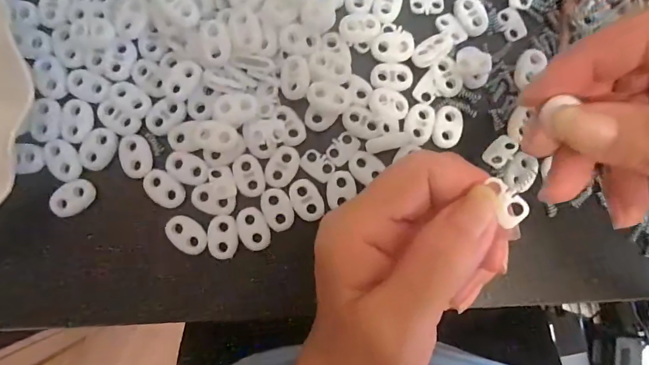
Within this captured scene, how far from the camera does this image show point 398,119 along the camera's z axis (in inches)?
8.39

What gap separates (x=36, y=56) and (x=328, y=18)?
153 millimetres

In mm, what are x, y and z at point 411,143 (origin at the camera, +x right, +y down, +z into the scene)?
(46, -21, 211)

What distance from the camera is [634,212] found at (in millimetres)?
151

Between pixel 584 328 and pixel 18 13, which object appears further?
pixel 584 328

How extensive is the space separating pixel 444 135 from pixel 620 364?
0.60 meters

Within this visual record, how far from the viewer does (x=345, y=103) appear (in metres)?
0.21

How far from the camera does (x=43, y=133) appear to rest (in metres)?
0.20

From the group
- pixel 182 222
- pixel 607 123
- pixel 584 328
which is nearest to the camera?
pixel 607 123

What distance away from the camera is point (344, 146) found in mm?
215

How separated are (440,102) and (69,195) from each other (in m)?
0.20

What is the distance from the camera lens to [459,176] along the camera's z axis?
0.484 ft

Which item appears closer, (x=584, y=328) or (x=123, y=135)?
(x=123, y=135)

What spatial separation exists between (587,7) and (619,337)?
1.879 ft

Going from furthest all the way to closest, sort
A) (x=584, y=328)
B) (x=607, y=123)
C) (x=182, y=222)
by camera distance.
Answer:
(x=584, y=328) → (x=182, y=222) → (x=607, y=123)

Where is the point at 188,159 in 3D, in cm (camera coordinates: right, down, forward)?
(-7.0, -1.2, 20.7)

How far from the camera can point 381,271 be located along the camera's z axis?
0.14m

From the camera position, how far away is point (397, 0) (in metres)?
0.22

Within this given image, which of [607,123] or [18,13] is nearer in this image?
[607,123]

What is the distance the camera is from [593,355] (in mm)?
592

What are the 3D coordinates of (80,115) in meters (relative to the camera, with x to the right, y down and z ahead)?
(-0.126, -0.034, 0.208)

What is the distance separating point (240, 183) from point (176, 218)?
0.122 feet

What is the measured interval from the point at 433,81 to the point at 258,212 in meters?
0.12
